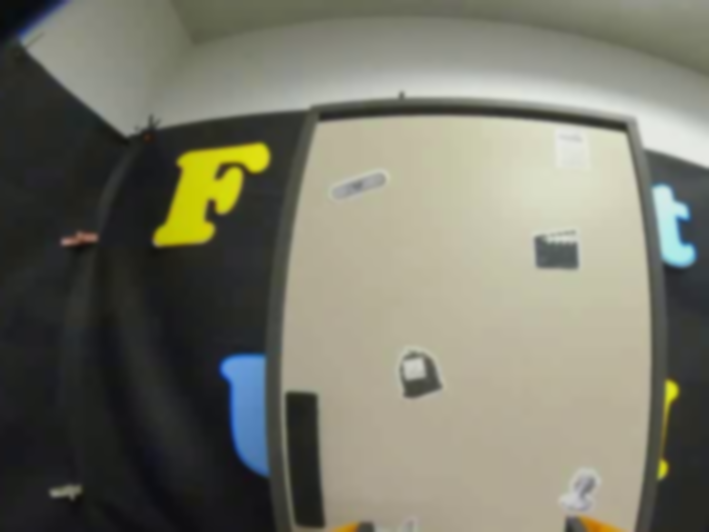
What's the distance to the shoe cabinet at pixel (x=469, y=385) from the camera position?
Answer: 33.6 cm.
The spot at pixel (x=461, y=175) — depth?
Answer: 41.1 cm.
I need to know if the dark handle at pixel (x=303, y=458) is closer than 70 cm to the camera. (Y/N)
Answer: Y.
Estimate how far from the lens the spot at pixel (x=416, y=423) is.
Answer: 33.5 cm.
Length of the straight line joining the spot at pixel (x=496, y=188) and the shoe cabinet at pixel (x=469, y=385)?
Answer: 23.0 cm.
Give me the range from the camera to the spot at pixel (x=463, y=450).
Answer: 31.7 cm.
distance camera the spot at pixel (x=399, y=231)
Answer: 40.3 cm.
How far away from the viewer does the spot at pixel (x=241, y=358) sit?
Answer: 82.6 cm.
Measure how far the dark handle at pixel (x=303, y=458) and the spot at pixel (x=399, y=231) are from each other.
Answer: 26.6 cm.
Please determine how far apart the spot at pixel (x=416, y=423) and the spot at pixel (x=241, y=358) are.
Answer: 57.7 cm.
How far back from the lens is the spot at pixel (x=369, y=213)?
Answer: 41.9 cm.
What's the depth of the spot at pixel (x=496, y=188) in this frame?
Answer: 39.7 cm.
